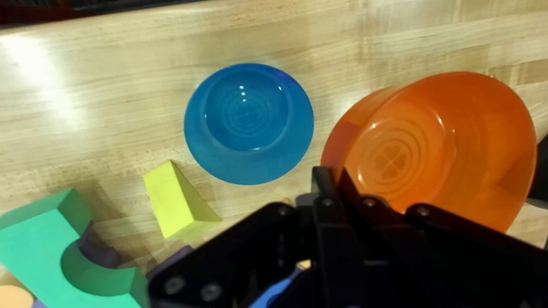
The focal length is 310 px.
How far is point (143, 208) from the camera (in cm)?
36.3
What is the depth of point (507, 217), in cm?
18.0
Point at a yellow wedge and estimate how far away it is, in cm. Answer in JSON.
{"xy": [171, 201], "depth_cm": 32.8}
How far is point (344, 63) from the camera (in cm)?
32.1
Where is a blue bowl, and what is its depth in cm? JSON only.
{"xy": [248, 124], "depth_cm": 33.1}
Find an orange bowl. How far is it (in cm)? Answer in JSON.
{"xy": [454, 141], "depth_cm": 20.2}
